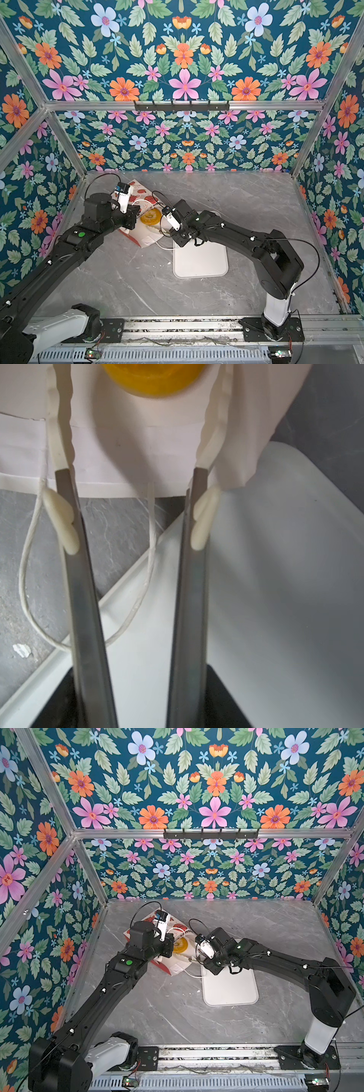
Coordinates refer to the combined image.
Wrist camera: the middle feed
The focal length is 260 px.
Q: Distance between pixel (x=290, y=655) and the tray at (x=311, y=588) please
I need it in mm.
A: 47 millimetres
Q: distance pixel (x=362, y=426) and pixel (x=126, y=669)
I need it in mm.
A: 249 millimetres
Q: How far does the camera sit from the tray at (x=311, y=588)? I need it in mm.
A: 207 millimetres
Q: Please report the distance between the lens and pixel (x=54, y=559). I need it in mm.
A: 177 millimetres
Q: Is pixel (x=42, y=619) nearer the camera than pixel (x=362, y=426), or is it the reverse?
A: pixel (x=42, y=619)
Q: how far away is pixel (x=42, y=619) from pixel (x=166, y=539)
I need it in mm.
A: 106 millimetres
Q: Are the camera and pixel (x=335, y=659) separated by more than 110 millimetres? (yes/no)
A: yes
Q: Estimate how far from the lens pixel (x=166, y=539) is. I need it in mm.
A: 185 millimetres
